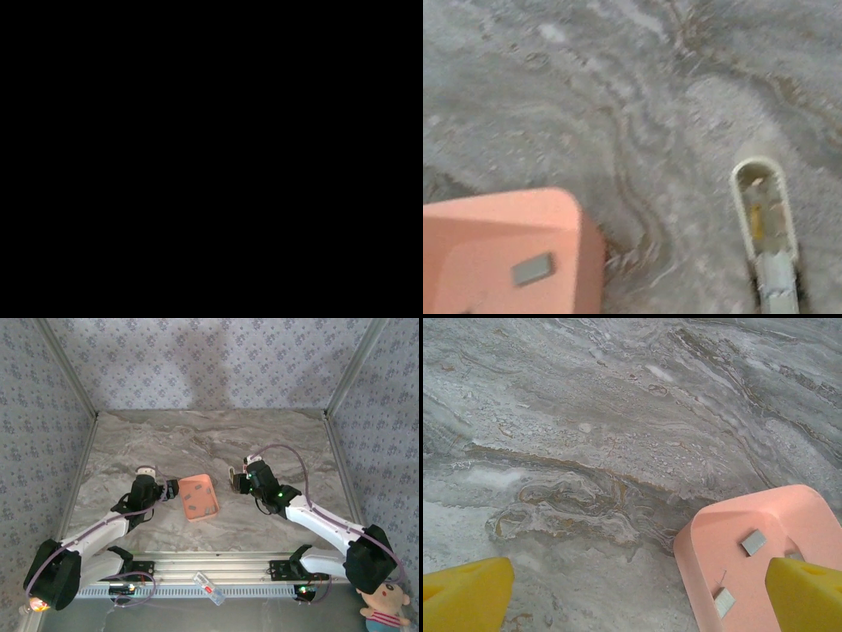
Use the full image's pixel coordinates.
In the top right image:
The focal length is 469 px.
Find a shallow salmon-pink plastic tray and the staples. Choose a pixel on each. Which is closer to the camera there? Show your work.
Shallow salmon-pink plastic tray: pixel (589, 283), depth ≈ 24.5 cm
Staples: pixel (531, 271), depth ≈ 27.7 cm
Depths: 24.5 < 27.7
Closer: shallow salmon-pink plastic tray
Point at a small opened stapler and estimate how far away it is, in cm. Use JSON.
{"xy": [773, 283], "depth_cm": 22.1}
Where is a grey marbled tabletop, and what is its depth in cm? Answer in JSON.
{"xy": [491, 67], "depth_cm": 36.8}
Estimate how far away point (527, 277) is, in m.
0.276
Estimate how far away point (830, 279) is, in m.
0.235
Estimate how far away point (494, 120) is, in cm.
34.4
